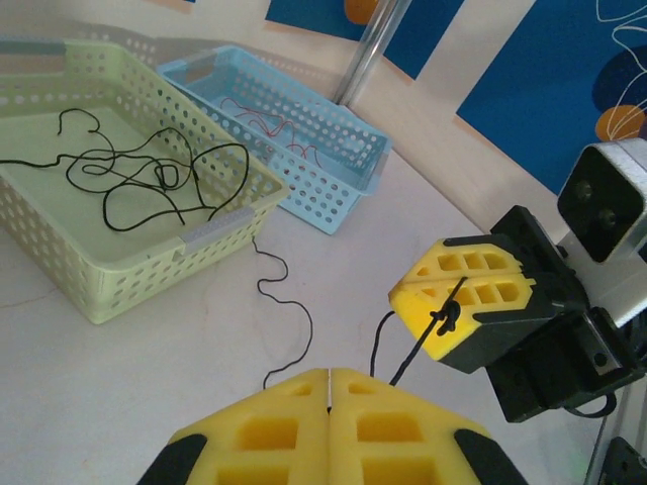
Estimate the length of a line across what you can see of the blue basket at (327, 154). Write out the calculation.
True size ≈ 29.0 cm
Edge pixels: (172, 62), (368, 194)
Apparent size = √((368 − 172)² + (194 − 62)²) = 236 px
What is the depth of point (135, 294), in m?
0.317
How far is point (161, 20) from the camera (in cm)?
53.3
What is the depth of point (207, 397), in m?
0.307
